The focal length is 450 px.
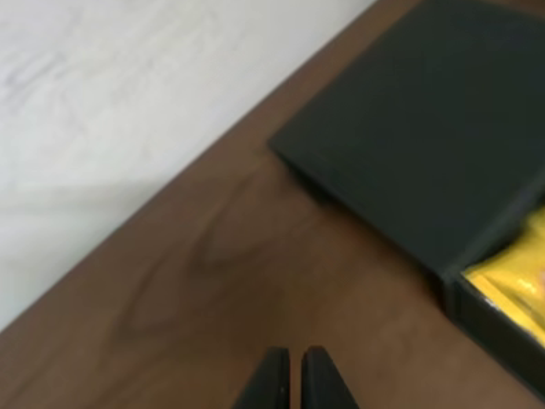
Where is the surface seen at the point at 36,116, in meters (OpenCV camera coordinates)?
(-0.195, -0.073, 0.378)

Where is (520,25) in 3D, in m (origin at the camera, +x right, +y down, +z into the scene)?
(0.177, -0.127, 0.310)

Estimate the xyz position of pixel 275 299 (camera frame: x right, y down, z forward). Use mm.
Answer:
(3, 77, 361)

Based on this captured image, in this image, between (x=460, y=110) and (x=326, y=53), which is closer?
(x=460, y=110)

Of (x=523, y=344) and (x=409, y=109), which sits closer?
(x=523, y=344)

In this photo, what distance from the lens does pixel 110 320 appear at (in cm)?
40.5

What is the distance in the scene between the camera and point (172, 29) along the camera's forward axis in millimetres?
407

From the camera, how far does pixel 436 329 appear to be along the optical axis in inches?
12.12

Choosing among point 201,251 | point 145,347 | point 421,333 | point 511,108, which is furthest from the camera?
point 201,251

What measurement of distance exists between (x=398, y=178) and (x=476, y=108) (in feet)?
0.235

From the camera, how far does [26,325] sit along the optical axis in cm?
43.5

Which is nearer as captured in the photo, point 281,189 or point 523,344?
point 523,344

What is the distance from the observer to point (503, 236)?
25.2cm

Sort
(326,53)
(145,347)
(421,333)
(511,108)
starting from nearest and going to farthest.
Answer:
(511,108)
(421,333)
(145,347)
(326,53)

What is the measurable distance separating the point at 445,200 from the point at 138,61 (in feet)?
0.955

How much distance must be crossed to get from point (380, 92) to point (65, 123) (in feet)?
0.879

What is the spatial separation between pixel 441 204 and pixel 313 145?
0.342ft

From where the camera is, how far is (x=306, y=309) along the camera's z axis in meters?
0.349

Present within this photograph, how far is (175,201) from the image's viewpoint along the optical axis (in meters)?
0.447

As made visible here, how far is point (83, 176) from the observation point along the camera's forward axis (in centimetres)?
43.1

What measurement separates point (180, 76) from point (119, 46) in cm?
6.6

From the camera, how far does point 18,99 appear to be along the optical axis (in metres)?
0.364

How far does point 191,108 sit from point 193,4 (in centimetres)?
9.9
